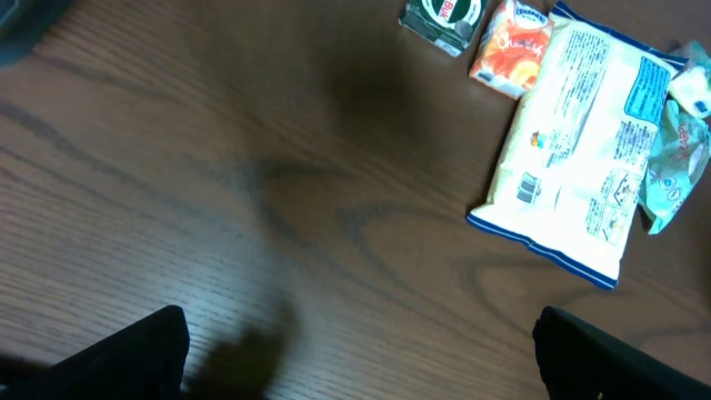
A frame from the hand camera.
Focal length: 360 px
* **the mint packet located at column 680, row 149 lateral offset from jaws:** right: 30.4 centimeters
* **end effector advance needed to reach the mint packet located at column 680, row 149:** 25.4 centimeters
